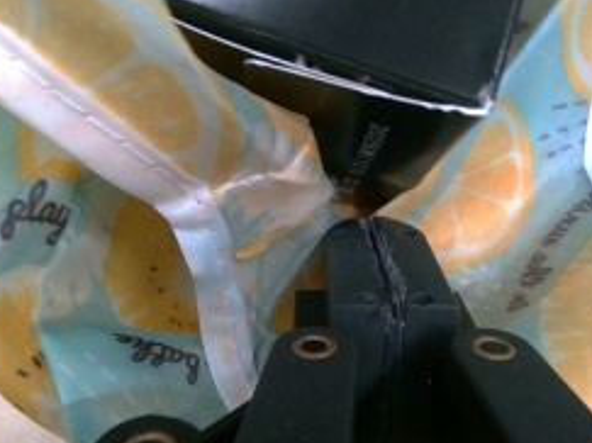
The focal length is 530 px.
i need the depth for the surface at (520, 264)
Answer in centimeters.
The camera is 9.9 cm from the surface at (520, 264).
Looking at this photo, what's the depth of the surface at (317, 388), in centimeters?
It's 6.3 cm away.
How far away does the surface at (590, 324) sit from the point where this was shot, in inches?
3.8 in from the camera.
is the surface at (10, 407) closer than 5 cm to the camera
no
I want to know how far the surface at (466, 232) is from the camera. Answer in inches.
About 4.1 in from the camera.
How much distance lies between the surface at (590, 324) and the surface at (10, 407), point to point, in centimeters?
Somewhere around 11.8 cm.
